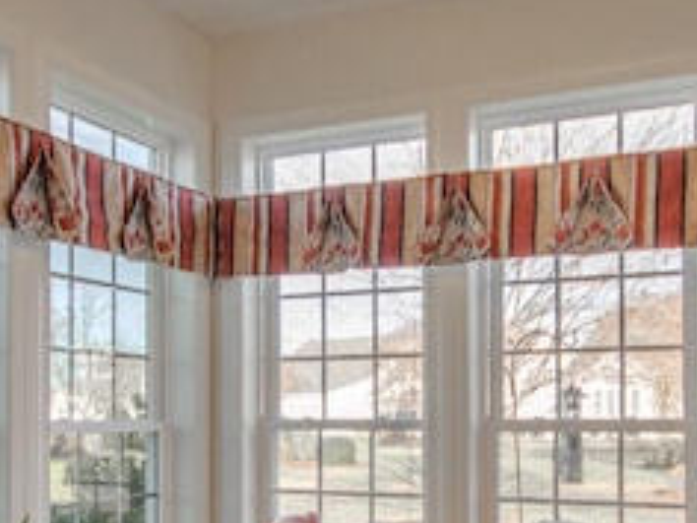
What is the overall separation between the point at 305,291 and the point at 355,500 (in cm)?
85

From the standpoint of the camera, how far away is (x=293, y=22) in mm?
3586

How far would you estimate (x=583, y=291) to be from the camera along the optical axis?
3.08 m

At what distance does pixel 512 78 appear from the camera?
3211mm

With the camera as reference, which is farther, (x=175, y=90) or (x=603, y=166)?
(x=175, y=90)

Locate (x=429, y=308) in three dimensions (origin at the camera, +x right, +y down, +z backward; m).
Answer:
(0.30, 0.18, -3.23)

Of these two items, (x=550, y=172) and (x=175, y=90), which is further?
(x=175, y=90)

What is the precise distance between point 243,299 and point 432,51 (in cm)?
118

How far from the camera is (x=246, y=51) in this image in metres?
3.69

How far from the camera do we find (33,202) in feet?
8.78

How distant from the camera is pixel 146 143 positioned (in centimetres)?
354

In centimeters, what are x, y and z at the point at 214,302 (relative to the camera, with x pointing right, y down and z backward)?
(-53, 18, -356)

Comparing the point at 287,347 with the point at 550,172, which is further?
the point at 287,347

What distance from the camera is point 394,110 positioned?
3386 mm

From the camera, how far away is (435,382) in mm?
3177

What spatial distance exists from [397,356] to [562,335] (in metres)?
0.62

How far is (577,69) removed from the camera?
123 inches

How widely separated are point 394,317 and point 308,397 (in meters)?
0.47

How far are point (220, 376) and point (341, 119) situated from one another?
1.10 metres

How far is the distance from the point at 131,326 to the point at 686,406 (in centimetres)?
200

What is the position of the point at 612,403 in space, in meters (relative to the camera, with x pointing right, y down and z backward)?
(0.91, 0.49, -2.97)
